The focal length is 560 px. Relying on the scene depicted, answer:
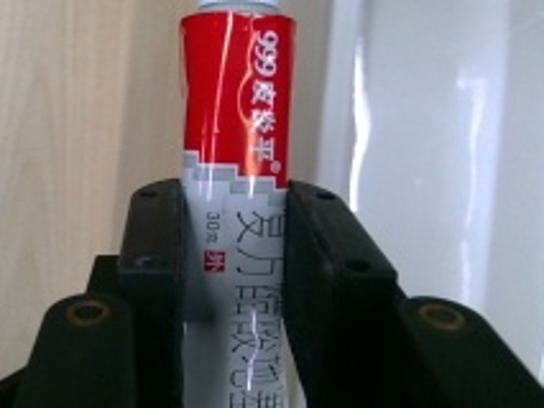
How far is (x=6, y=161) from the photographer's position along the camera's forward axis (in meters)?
0.240

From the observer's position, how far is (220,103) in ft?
0.283

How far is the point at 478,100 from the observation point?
0.297m

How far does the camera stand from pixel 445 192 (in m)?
0.294

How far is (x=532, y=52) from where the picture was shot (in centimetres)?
30.3

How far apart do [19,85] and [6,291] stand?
9.6 centimetres

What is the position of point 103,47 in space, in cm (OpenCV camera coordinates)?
(-7.9, -7.4, 24.9)

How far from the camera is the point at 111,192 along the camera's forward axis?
9.97 inches

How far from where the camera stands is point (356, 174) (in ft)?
0.925

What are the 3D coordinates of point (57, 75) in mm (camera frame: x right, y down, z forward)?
(-100, -60, 244)

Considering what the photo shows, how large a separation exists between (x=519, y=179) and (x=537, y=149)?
18mm

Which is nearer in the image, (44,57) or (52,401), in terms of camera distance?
(52,401)

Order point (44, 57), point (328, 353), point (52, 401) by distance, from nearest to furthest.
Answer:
point (52, 401)
point (328, 353)
point (44, 57)

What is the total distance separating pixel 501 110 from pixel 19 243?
246 mm

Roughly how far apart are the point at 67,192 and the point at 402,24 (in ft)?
0.600

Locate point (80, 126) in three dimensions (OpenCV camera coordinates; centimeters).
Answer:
(-8.9, -3.6, 24.8)

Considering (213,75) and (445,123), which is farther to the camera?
(445,123)

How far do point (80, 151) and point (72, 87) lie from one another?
30 mm

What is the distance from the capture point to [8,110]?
0.239 m

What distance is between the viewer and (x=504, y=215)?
30.2cm

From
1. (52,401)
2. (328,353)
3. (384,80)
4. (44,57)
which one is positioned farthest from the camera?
(384,80)

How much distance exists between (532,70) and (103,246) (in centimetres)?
23.2
